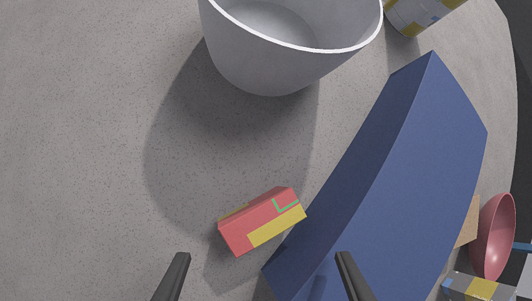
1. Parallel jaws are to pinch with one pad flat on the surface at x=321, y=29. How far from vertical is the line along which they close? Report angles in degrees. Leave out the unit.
81
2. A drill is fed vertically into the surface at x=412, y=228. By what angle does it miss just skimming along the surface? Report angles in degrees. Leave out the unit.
90
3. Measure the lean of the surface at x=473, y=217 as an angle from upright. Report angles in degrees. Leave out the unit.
90
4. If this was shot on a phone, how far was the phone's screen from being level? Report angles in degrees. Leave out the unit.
14
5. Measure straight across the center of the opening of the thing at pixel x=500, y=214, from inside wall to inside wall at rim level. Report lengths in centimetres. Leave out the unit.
13.9
